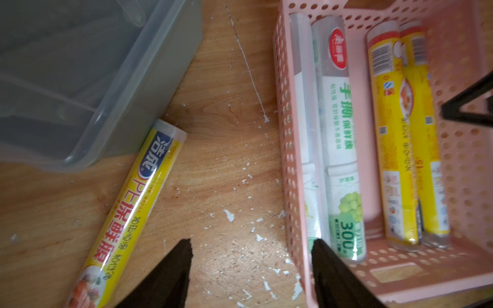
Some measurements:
(1) What's the spacing between the jaw tips and the pink basket at <451, 62>, in m? Round it. Digits only.
Solution: 0.36
